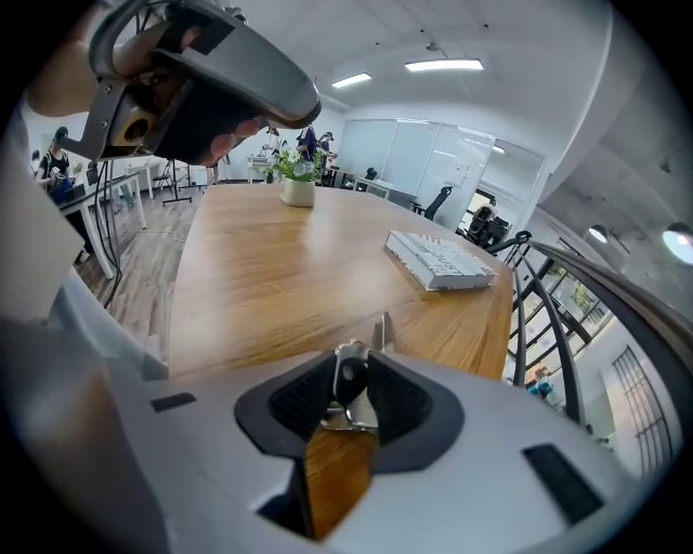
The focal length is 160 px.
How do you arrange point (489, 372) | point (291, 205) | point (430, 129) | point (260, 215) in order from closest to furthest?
point (489, 372), point (260, 215), point (291, 205), point (430, 129)

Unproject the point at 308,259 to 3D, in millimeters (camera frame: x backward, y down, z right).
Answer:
(-253, -21, -71)

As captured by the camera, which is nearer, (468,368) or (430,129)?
(468,368)

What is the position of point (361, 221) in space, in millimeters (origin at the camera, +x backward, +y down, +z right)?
(-475, -154, 27)

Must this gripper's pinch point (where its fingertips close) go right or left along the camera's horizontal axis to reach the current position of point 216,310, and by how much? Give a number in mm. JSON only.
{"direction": "left", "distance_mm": 136}

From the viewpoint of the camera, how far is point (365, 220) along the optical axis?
496 millimetres

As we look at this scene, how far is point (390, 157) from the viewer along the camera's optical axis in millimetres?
3241

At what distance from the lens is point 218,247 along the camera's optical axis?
0.219m

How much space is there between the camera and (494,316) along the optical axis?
0.243 meters

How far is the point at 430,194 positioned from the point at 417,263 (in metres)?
3.345

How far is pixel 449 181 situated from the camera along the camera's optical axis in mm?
2565

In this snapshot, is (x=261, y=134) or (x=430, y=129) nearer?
(x=430, y=129)

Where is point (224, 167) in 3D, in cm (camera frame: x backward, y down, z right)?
(-311.0, -273.6, -332.8)

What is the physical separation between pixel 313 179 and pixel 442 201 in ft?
8.892

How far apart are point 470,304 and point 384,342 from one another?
206mm

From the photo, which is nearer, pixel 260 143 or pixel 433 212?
pixel 433 212

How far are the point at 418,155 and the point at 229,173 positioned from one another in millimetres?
4665

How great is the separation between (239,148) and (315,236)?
4998 millimetres

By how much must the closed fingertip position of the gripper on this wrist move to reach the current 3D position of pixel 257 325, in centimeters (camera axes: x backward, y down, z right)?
(-3.5, 0.0, -8.7)

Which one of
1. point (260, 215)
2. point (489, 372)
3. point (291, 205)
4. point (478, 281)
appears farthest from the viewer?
point (291, 205)

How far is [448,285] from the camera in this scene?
268 millimetres

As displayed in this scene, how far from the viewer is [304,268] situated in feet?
0.758

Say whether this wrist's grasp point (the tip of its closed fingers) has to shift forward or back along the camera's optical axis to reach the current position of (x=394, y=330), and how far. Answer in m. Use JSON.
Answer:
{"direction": "forward", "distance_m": 0.071}

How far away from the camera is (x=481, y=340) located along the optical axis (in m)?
0.190

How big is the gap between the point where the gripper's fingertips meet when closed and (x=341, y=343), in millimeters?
47

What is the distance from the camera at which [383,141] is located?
10.604ft

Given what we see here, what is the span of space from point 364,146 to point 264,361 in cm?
489.4
